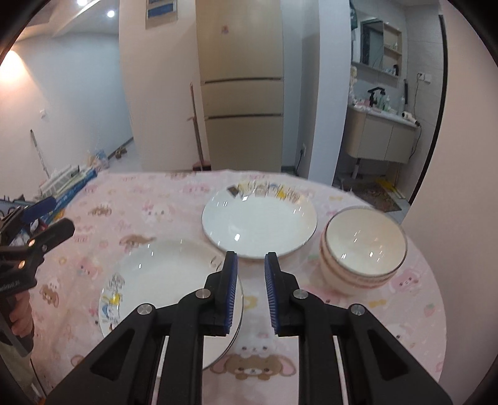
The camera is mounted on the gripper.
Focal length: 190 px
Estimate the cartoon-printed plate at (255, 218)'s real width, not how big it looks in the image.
Around 20.3cm.

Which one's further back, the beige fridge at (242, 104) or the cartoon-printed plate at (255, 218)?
The beige fridge.

